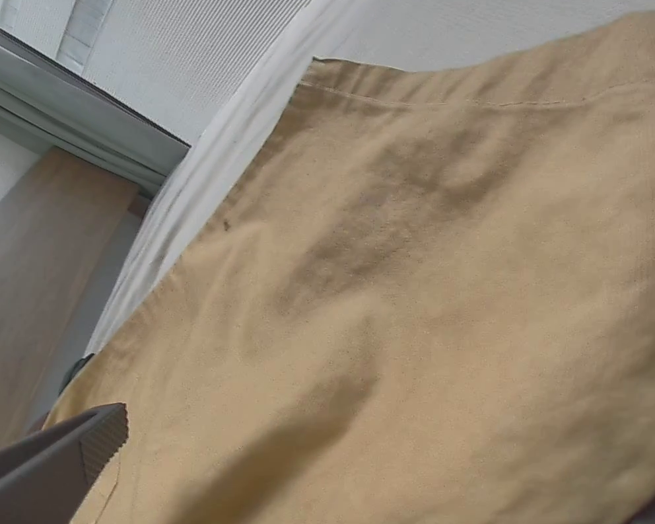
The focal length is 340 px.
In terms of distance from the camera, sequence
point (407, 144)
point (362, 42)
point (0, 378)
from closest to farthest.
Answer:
1. point (407, 144)
2. point (362, 42)
3. point (0, 378)

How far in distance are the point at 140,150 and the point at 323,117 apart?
114.9 cm

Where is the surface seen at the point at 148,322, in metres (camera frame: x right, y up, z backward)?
(-0.134, -0.048, -0.237)

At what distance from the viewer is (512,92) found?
0.310 feet

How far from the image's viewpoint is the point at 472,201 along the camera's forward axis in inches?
3.55

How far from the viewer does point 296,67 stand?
1.301 ft

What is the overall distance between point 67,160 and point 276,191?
50.79 inches

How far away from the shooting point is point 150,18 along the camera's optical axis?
827 millimetres

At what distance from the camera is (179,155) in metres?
1.14

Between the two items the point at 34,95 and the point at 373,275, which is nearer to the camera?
the point at 373,275

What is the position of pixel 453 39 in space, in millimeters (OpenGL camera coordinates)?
(66, 110, -149)

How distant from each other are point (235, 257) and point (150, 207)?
3.834 feet

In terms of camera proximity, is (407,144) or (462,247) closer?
(462,247)

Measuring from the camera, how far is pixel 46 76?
2.683 feet

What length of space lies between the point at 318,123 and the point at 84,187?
1.22 m

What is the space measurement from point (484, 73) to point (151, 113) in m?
1.25

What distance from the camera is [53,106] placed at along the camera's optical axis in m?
0.87

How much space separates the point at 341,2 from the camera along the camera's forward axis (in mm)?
407

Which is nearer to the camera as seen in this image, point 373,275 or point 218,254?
point 373,275

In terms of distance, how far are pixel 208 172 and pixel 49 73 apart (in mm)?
949

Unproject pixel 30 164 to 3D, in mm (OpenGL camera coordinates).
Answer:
(-1136, 362, -984)

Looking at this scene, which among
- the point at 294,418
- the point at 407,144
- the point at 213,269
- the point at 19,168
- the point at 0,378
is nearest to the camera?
the point at 294,418

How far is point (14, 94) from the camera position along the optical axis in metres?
0.80
